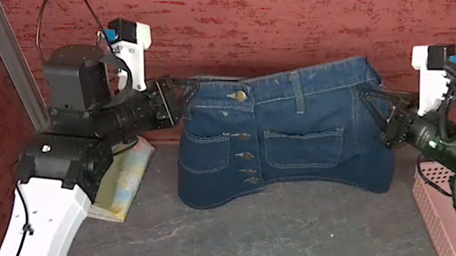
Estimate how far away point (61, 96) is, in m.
0.521
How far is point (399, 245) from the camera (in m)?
1.044
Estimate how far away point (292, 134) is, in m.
0.760
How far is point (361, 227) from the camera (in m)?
1.083
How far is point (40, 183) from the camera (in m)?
0.493
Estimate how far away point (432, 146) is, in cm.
64.3
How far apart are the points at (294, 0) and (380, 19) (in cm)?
18.6
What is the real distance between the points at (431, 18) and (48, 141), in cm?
81.3
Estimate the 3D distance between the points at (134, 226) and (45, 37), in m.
0.455
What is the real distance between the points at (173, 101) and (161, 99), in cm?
1.8
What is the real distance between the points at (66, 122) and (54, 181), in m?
0.081
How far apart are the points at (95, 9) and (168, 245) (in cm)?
51.2
